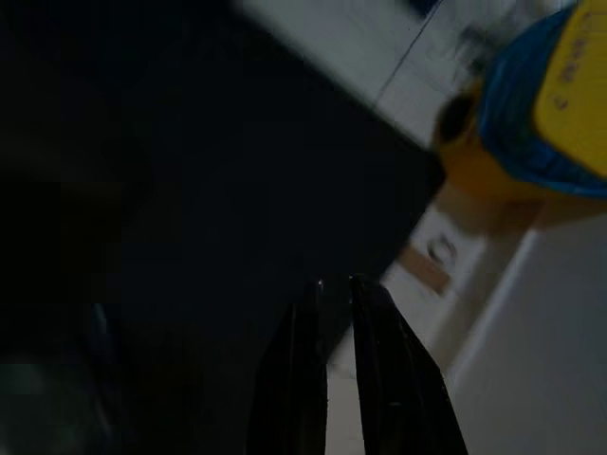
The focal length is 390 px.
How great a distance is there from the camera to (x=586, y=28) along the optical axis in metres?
0.473

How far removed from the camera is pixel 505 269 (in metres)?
0.641

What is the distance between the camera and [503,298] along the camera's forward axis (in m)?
0.626

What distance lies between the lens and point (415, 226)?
2.114 ft

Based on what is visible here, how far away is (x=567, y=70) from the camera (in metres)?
0.460

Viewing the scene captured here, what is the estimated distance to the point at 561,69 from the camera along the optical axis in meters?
0.457

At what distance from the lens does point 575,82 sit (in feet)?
1.502

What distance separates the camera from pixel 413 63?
664mm
